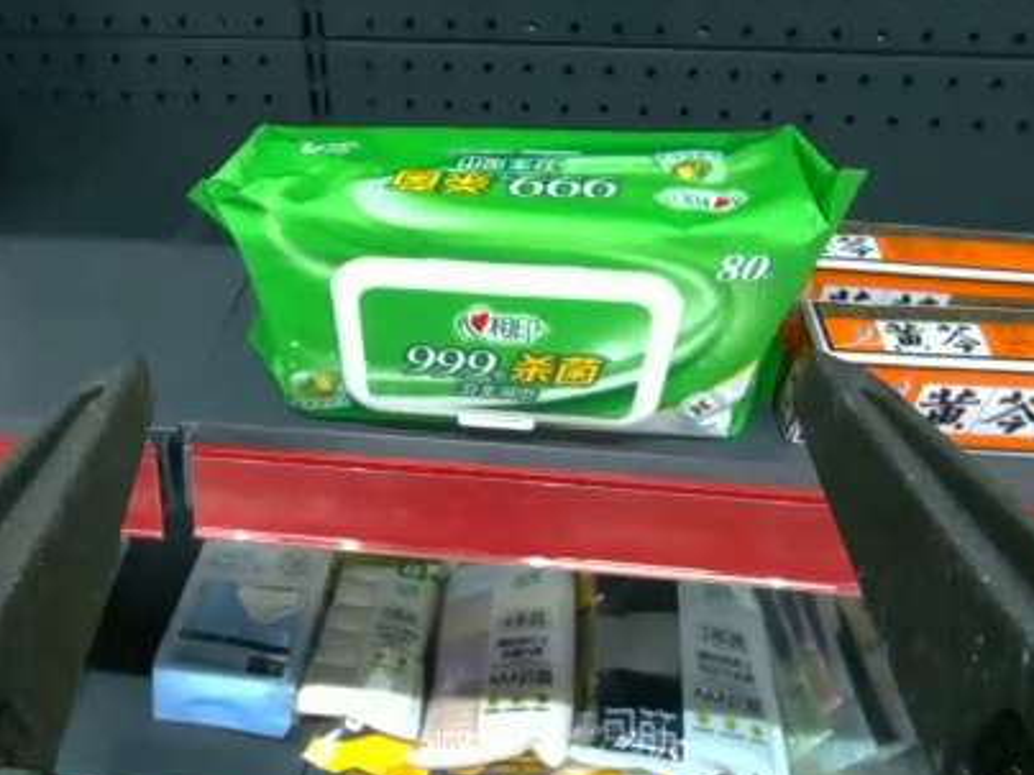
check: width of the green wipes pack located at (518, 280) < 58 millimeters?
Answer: no
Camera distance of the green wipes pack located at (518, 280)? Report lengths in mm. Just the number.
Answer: 289
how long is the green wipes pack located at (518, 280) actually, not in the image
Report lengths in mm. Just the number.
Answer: 192
